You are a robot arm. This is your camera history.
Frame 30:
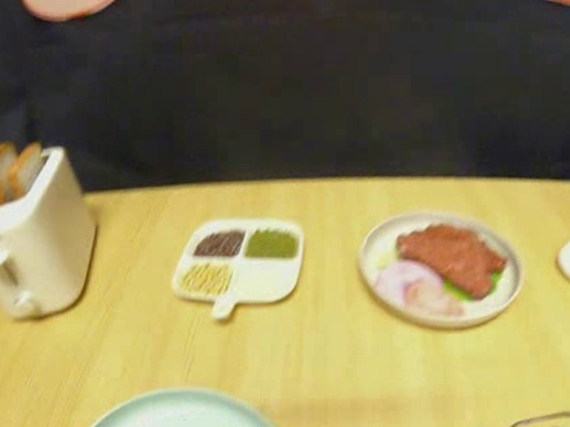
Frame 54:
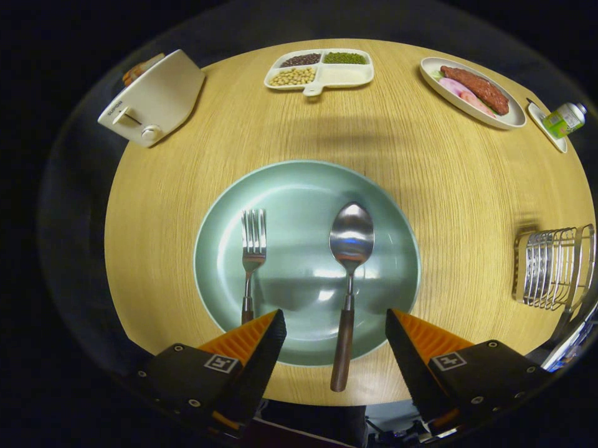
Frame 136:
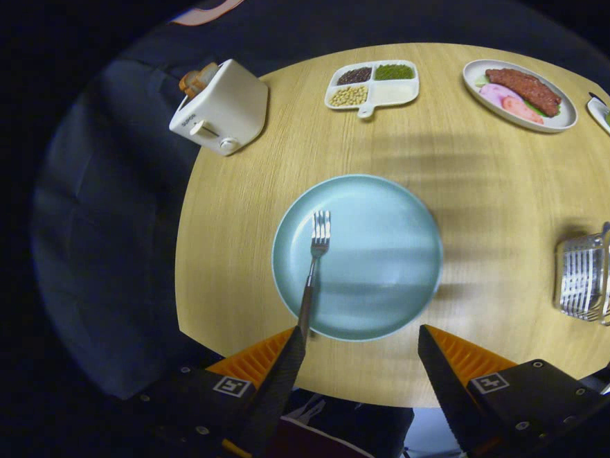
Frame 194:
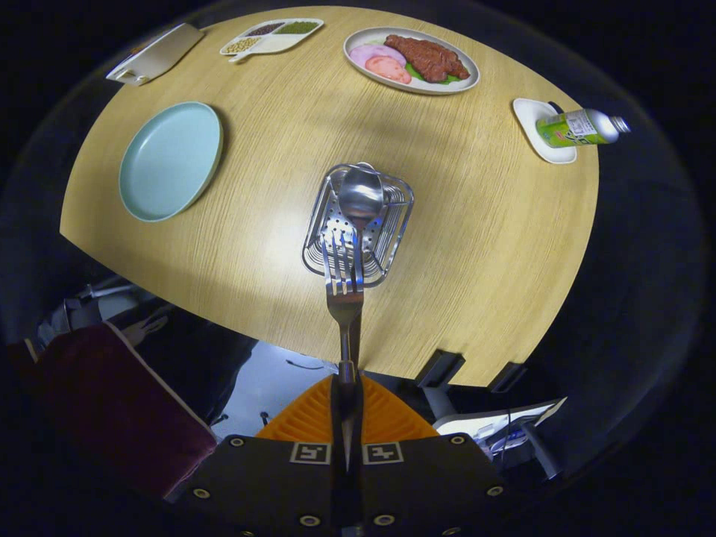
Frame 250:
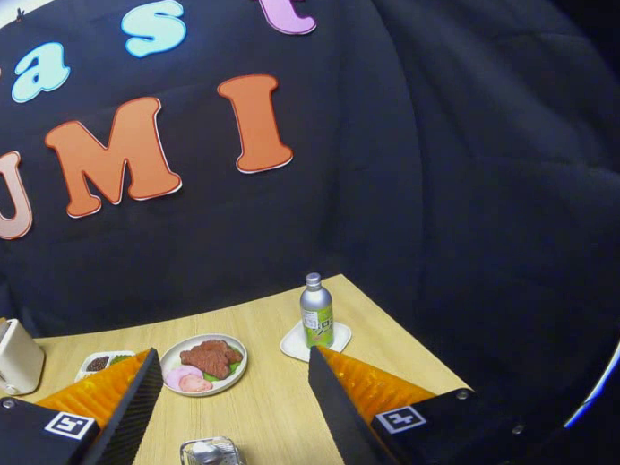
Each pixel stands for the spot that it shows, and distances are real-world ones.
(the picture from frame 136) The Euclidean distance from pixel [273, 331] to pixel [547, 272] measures 378 millimetres.
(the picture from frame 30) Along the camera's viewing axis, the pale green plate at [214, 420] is 347 millimetres out.
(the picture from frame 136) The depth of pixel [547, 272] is 137 millimetres.
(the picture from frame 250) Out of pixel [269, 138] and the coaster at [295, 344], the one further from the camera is pixel [269, 138].
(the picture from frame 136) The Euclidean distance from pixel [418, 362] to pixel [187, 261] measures 468 millimetres.
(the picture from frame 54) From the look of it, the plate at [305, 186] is 185 millimetres from the camera.
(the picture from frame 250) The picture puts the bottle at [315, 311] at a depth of 516 millimetres.
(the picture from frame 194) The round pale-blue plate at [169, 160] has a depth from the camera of 236 millimetres.
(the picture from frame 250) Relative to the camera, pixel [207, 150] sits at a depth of 718 millimetres.
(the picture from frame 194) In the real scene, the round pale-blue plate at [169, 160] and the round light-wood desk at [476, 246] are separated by 448 millimetres, point to point.
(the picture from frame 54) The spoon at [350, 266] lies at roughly 164 millimetres from the camera.
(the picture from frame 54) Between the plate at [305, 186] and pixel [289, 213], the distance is 31 millimetres.
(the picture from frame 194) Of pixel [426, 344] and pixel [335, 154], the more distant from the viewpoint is pixel [426, 344].
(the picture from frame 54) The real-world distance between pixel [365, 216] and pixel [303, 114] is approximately 162 millimetres.
